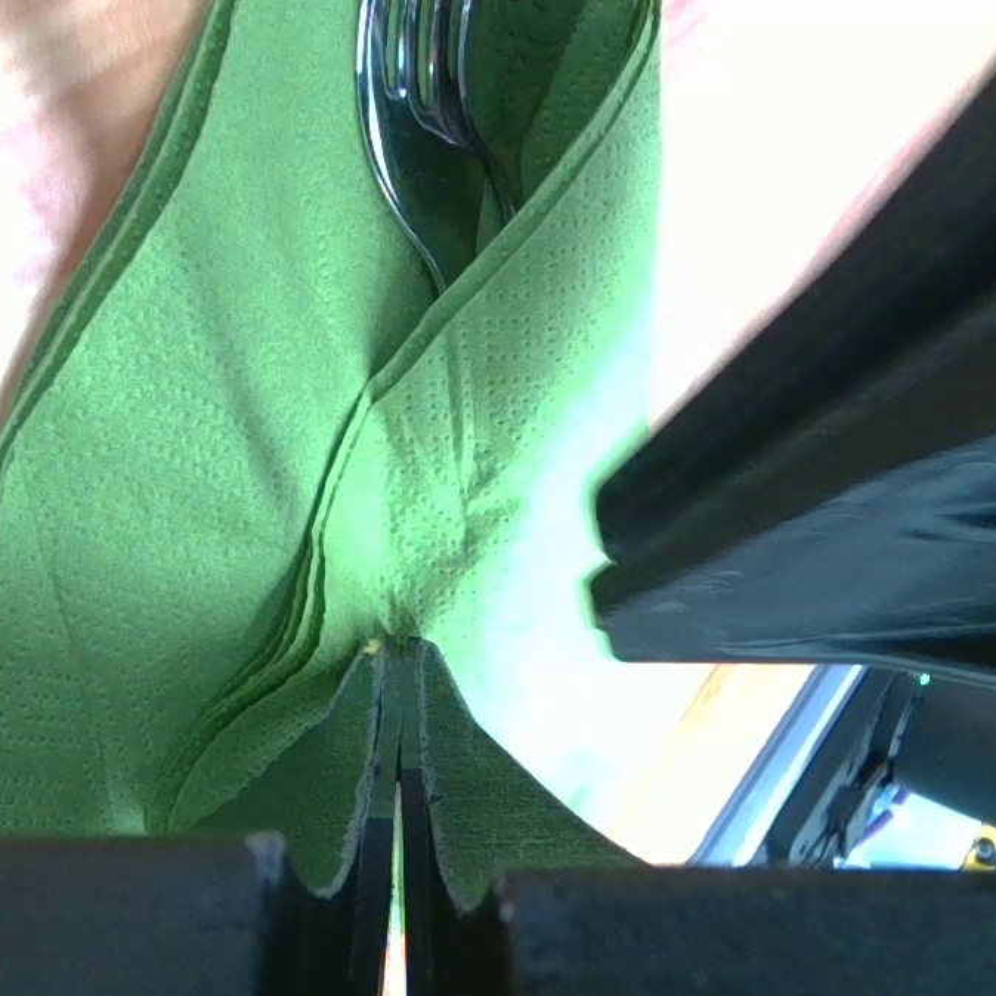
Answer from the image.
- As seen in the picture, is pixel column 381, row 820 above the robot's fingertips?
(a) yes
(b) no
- (b) no
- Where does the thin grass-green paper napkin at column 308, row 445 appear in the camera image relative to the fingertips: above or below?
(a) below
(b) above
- (b) above
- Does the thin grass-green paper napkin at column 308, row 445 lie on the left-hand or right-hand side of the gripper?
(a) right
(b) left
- (b) left
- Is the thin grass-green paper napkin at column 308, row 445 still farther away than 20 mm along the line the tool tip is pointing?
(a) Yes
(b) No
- (b) No
